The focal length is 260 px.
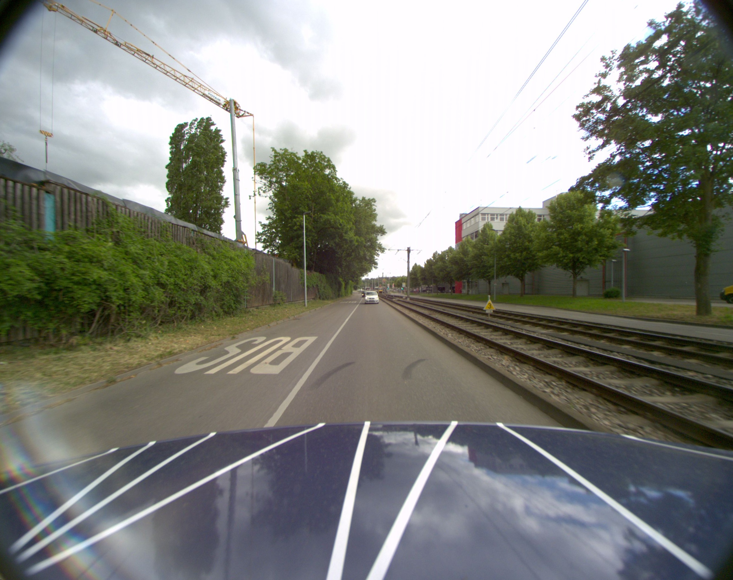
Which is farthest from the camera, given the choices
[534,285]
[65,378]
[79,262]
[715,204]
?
[534,285]

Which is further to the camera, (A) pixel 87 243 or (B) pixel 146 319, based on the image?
(B) pixel 146 319

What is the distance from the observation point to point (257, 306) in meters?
14.4

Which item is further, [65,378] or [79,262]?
[79,262]

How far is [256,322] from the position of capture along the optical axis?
465 inches

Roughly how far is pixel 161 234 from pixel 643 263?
42044 mm

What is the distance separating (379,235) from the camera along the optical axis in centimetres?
4210

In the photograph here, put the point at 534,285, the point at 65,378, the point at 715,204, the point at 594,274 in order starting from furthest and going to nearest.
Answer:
1. the point at 534,285
2. the point at 594,274
3. the point at 715,204
4. the point at 65,378

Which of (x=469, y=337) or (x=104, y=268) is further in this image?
(x=469, y=337)

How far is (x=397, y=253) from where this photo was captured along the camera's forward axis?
39.1 meters

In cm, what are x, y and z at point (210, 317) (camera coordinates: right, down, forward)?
(-606, 93, 991)

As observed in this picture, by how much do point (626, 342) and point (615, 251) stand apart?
28.3 meters

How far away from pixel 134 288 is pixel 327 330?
6533mm

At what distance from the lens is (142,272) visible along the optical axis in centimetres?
632

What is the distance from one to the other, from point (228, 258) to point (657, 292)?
39.7 metres

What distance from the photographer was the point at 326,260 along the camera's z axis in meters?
34.9

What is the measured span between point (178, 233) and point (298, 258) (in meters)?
16.8

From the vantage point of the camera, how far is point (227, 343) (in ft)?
26.8

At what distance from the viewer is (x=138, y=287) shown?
600cm

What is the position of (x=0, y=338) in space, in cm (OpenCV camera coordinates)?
(-598, 74, 420)

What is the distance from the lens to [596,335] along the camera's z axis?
29.3ft

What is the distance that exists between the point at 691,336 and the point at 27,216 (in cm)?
1913

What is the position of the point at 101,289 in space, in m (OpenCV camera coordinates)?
(-5.24, -0.06, 5.07)
